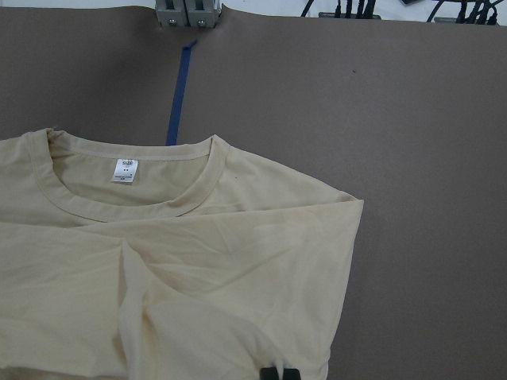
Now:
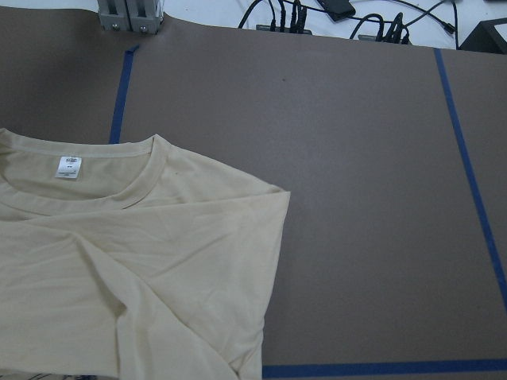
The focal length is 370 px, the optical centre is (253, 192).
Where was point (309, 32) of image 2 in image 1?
[378, 17]
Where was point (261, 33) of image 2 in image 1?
[327, 21]
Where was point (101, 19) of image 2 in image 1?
[158, 15]
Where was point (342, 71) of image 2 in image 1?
[423, 59]
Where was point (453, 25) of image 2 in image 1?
out of view
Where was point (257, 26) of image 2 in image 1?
[320, 14]
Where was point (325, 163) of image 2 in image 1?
[404, 167]
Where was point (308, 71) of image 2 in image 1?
[383, 61]
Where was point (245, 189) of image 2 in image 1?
[311, 196]
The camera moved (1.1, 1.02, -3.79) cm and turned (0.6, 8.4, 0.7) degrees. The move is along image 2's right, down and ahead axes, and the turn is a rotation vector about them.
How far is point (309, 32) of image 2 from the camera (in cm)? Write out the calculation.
Match in image 1: (378, 17)
Lens distortion: small
Corrected for the turn = (378, 17) rotated by (-0.6, -8.4, -0.7) degrees = (318, 27)
Shift in x = 318 - 309 = 9 px, too small to triangulate
Estimated depth ≈ 62.5 cm
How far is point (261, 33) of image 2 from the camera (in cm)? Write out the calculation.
Match in image 1: (327, 21)
Lens distortion: small
Corrected for the turn = (327, 21) rotated by (-0.6, -8.4, -0.7) degrees = (270, 28)
Shift in x = 270 - 261 = 9 px, too small to triangulate
Estimated depth ≈ 47.7 cm
